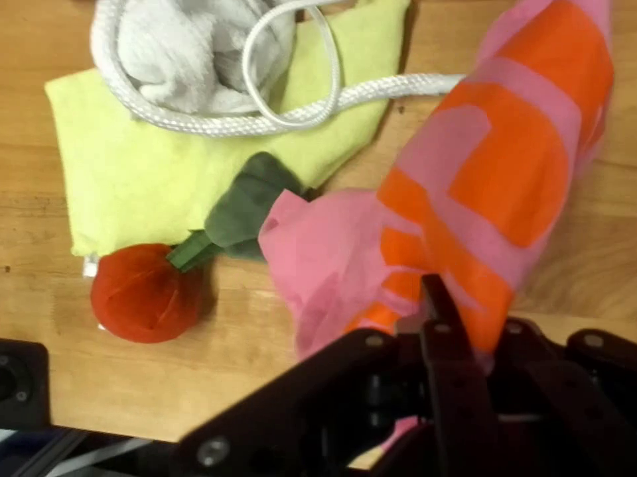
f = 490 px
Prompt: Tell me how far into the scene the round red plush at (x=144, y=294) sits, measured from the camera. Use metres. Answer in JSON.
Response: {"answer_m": 0.359}

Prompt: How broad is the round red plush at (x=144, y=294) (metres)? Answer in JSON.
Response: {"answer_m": 0.101}

